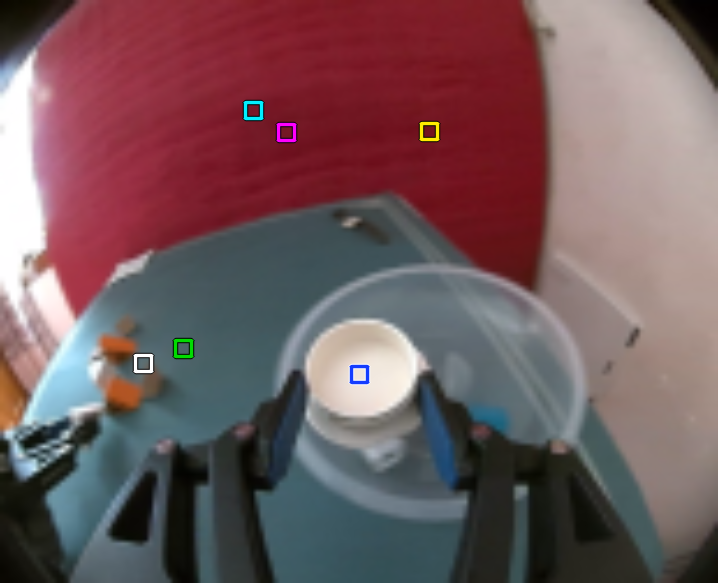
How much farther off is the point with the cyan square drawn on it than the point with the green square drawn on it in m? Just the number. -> 0.202
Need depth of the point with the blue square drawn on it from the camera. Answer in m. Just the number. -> 0.123
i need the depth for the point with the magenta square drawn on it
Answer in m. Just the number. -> 0.522
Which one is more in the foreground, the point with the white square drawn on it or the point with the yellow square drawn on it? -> point with the white square drawn on it
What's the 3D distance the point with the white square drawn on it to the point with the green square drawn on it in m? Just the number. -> 0.065
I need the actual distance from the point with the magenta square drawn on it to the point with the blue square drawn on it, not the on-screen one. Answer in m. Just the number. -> 0.600
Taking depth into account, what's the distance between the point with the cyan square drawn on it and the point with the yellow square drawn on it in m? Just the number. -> 0.412
